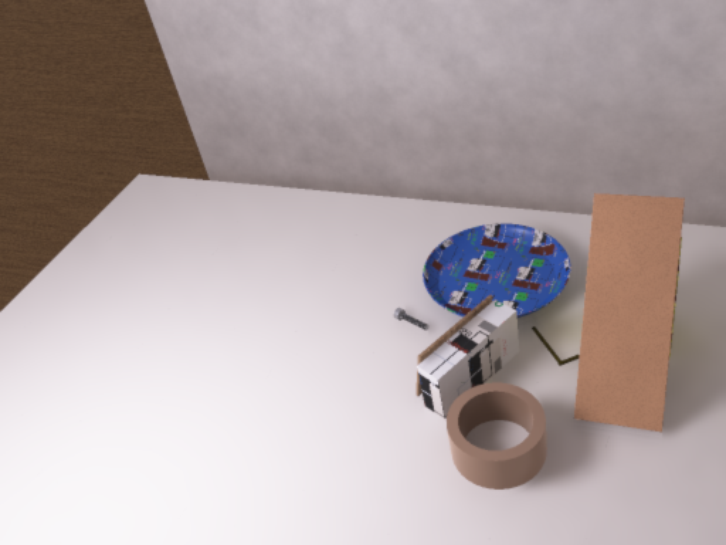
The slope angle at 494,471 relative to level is 90°.
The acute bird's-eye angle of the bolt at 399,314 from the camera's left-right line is 43°.
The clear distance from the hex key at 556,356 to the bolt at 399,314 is 12 cm.
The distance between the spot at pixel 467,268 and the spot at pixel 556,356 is 19 cm.
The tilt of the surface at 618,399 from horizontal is 51°.
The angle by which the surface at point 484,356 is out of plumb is 0°.
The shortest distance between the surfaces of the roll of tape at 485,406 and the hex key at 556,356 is 8 cm.
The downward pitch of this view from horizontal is 39°.
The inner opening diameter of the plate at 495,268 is 18 cm.
